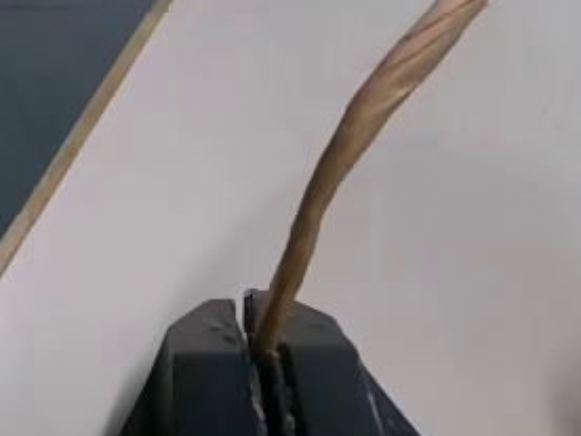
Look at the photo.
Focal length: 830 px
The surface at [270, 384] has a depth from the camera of 7.7 centimeters.
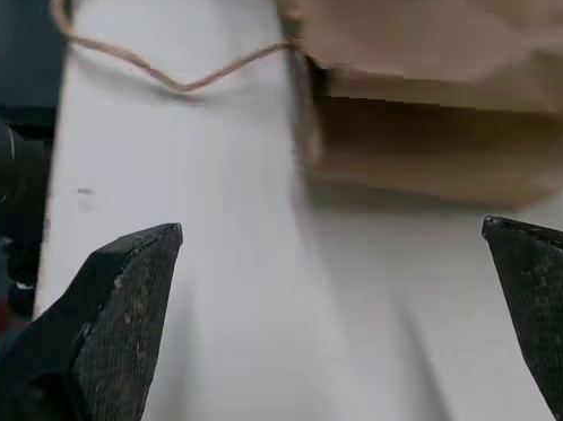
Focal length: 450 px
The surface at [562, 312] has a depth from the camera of 7.5 centimeters.
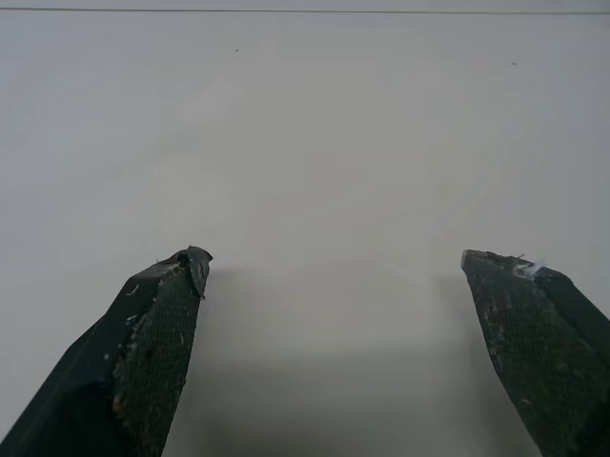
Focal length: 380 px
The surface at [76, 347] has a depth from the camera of 6.2 centimeters.
